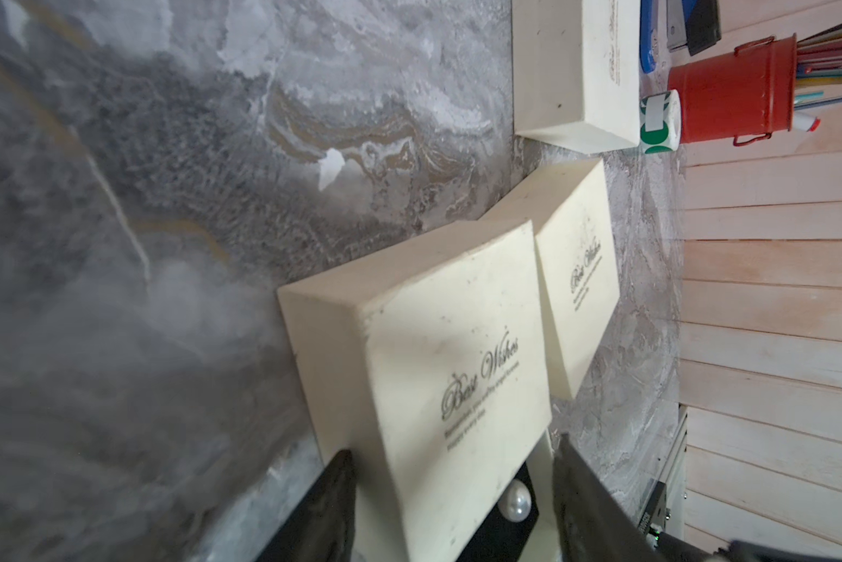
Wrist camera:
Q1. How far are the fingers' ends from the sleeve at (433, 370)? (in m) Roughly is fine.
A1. 0.02 metres

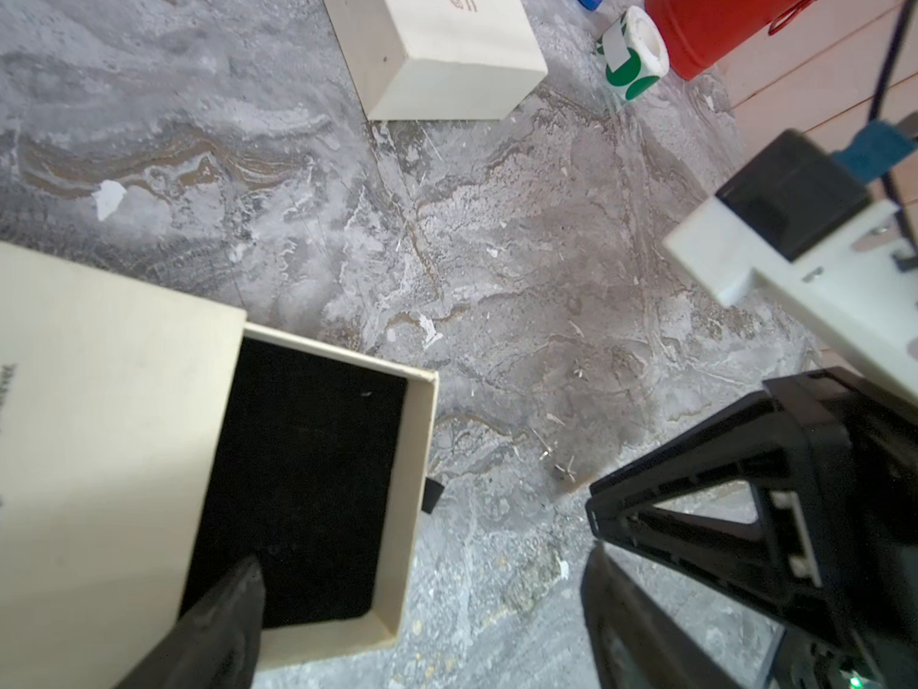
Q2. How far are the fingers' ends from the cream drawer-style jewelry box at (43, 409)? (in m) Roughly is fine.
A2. 0.08 metres

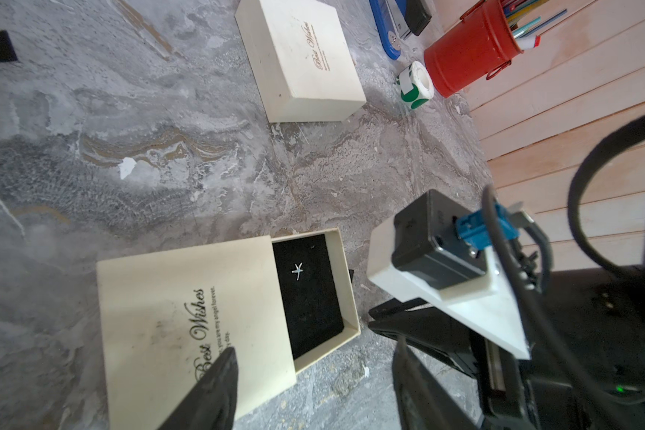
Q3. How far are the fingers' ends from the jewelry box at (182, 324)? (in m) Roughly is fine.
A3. 0.06 metres

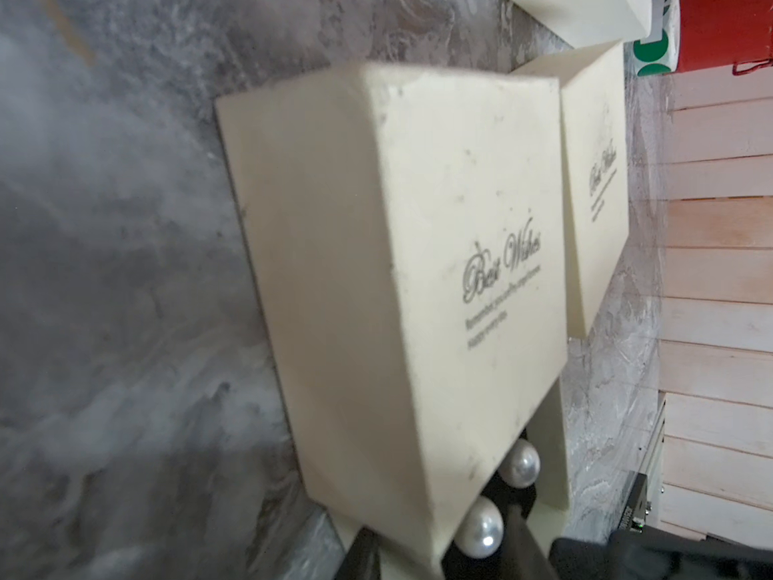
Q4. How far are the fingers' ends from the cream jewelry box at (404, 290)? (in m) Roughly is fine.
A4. 0.06 metres

